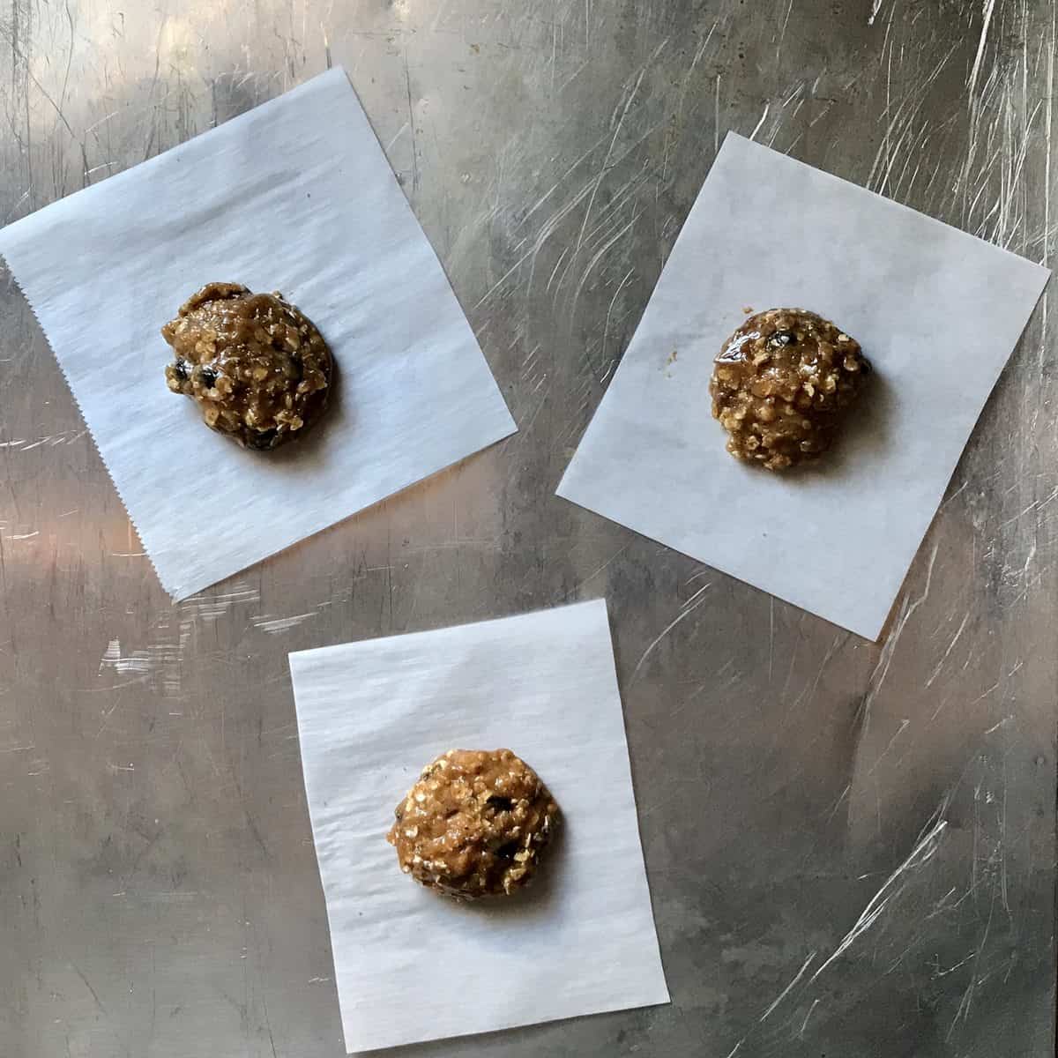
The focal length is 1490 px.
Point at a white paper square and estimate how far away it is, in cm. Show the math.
Location: (900, 427)
Endpoints: (705, 562), (900, 206)
Size in pixels = sqrt((900 - 705)**2 + (562 - 206)**2) = 406 px
Physical size ~ 12.5 cm
Distance from the camera = focal length * physical size / size in pixels = 1490 * 12.5 / 406 = 45.9 cm
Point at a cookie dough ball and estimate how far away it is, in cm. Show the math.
Location: (475, 823)
Endpoints: (397, 855), (549, 793)
Size in pixels = sqrt((549 - 397)**2 + (855 - 793)**2) = 164 px
Physical size ~ 4.9 cm
Distance from the camera = focal length * physical size / size in pixels = 1490 * 4.9 / 164 = 44.5 cm
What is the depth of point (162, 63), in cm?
46.5
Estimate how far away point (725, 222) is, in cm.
45.9
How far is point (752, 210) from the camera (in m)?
0.46
